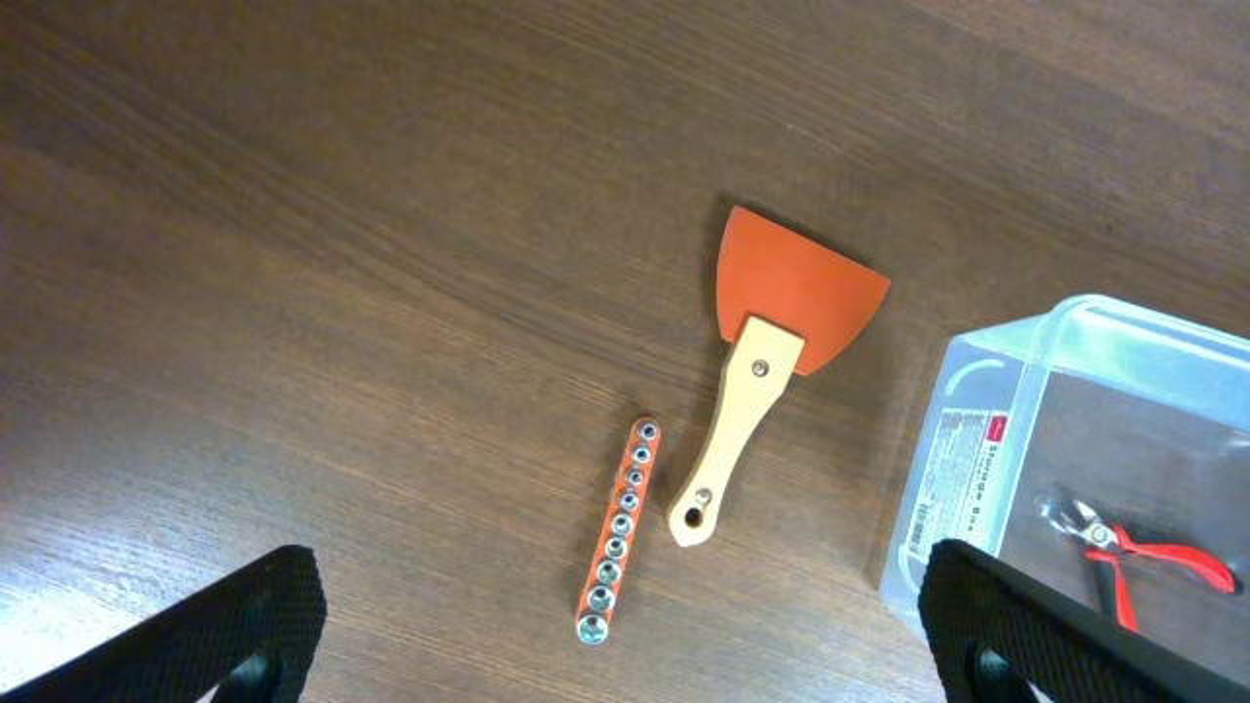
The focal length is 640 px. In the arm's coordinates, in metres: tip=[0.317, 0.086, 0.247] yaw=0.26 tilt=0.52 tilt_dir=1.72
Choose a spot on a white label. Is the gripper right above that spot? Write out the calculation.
White label: at (961, 485)
Spot straight below the gripper: (593, 442)
Error right in the picture ≈ 0.175 m
Error up in the picture ≈ -0.015 m
Picture right, in the arm's axes = (cos(yaw), sin(yaw)) = (cos(0.26), sin(0.26)) = (0.966, 0.257)
Picture up, in the arm's axes = (-sin(yaw), cos(yaw)) = (-0.257, 0.966)
Move = error right * picture right + error up * picture up = 0.175 * (0.966, 0.257) + (-0.015) * (-0.257, 0.966) = (0.173, 0.030) m
Goal = tip + move = (0.317, 0.086) + (0.173, 0.030) = (0.490, 0.116) m
Length of the move = sqrt(0.173^2 + 0.030^2) = 0.176 m
Lined up (within 0.02 m)? 0.176 >= 0.02, so no
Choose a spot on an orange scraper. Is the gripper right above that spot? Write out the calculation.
Orange scraper: at (801, 295)
Spot straight below the gripper: (593, 442)
Error right in the picture ≈ 0.113 m
Error up in the picture ≈ 0.083 m
Picture right, in the arm's axes = (cos(yaw), sin(yaw)) = (cos(0.26), sin(0.26)) = (0.966, 0.257)
Picture up, in the arm's axes = (-sin(yaw), cos(yaw)) = (-0.257, 0.966)
Move = error right * picture right + error up * picture up = 0.113 * (0.966, 0.257) + 0.083 * (-0.257, 0.966) = (0.088, 0.109) m
Goal = tip + move = (0.317, 0.086) + (0.088, 0.109) = (0.405, 0.195) m
Length of the move = sqrt(0.088^2 + 0.109^2) = 0.140 m
Lined up (within 0.02 m)? 0.140 >= 0.02, so no
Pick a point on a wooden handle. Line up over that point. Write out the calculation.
Wooden handle: at (766, 350)
Spot straight below the gripper: (593, 442)
Error right in the picture ≈ 0.093 m
Error up in the picture ≈ 0.052 m
Picture right, in the arm's axes = (cos(yaw), sin(yaw)) = (cos(0.26), sin(0.26)) = (0.966, 0.257)
Picture up, in the arm's axes = (-sin(yaw), cos(yaw)) = (-0.257, 0.966)
Move = error right * picture right + error up * picture up = 0.093 * (0.966, 0.257) + 0.052 * (-0.257, 0.966) = (0.076, 0.074) m
Goal = tip + move = (0.317, 0.086) + (0.076, 0.074) = (0.393, 0.160) m
Length of the move = sqrt(0.076^2 + 0.074^2) = 0.106 m
Lined up already (within 0.02 m)? 0.106 >= 0.02, so no
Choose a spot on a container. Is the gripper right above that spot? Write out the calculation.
Container: at (1090, 401)
Spot straight below the gripper: (593, 442)
Error right in the picture ≈ 0.296 m
Error up in the picture ≈ 0.025 m
Picture right, in the arm's axes = (cos(yaw), sin(yaw)) = (cos(0.26), sin(0.26)) = (0.966, 0.257)
Picture up, in the arm's axes = (-sin(yaw), cos(yaw)) = (-0.257, 0.966)
Move = error right * picture right + error up * picture up = 0.296 * (0.966, 0.257) + 0.025 * (-0.257, 0.966) = (0.280, 0.100) m
Goal = tip + move = (0.317, 0.086) + (0.280, 0.100) = (0.597, 0.186) m
Length of the move = sqrt(0.280^2 + 0.100^2) = 0.297 m
Lined up (within 0.02 m)? 0.297 >= 0.02, so no
